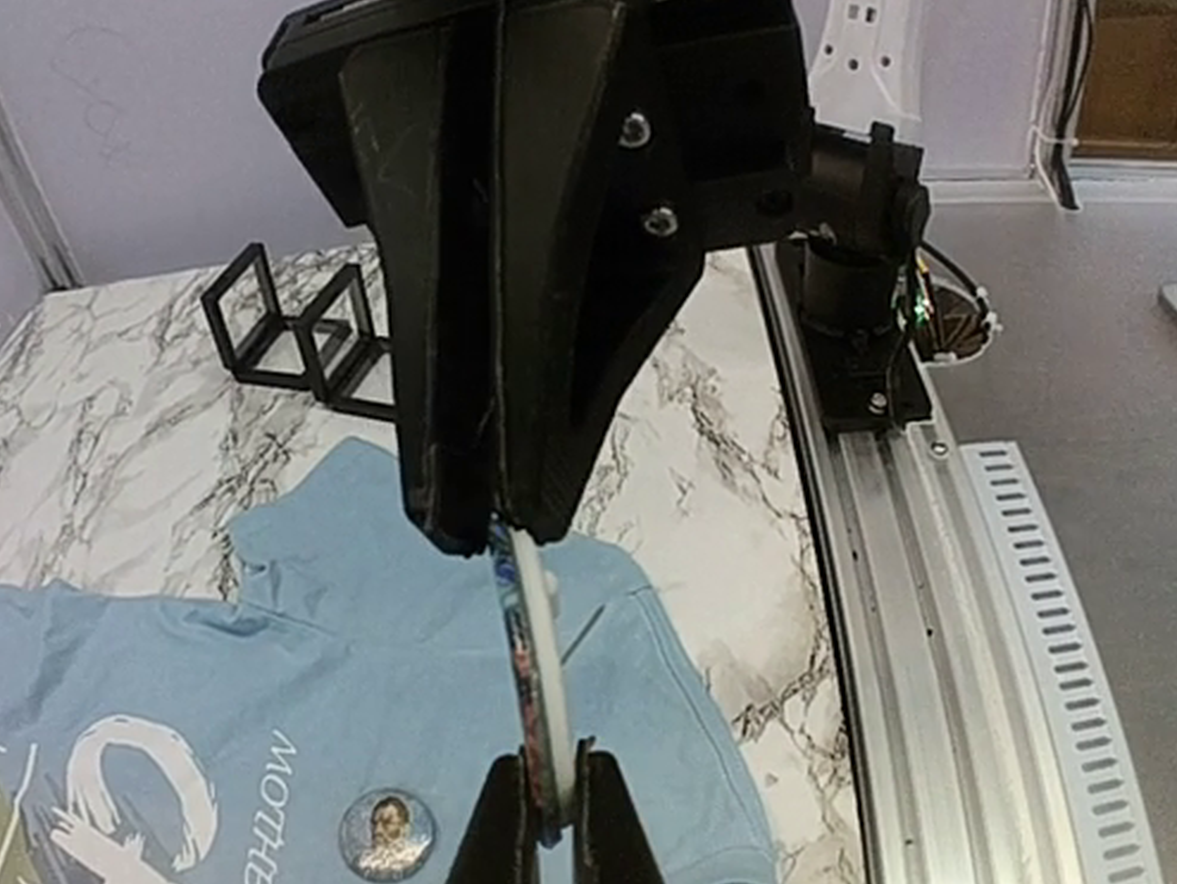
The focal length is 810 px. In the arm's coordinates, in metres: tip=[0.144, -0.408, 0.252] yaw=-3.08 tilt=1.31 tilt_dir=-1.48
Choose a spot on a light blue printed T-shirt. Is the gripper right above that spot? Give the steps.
Light blue printed T-shirt: pixel (1, 758)
Going straight down, the gripper lands: below the picture
Offset right in the picture: about -0.341 m
Offset up in the picture: about 0.087 m
Picture right, in the arm's axes = (cos(yaw), sin(yaw)) = (cos(-3.08), sin(-3.08)) = (-0.998, -0.062)
Picture up, in the arm's axes = (-sin(yaw), cos(yaw)) = (0.062, -0.998)
Move = offset right * picture right + offset up * picture up = -0.341 * (-0.998, -0.062) + 0.087 * (0.062, -0.998) = (0.346, -0.066) m
Target = tip + move = (0.144, -0.408) + (0.346, -0.066) = (0.490, -0.474) m
Distance to move = sqrt(0.346^2 + (-0.066)^2) = 0.352 m
Lined up (within 0.02 m)? 0.352 >= 0.02, so no
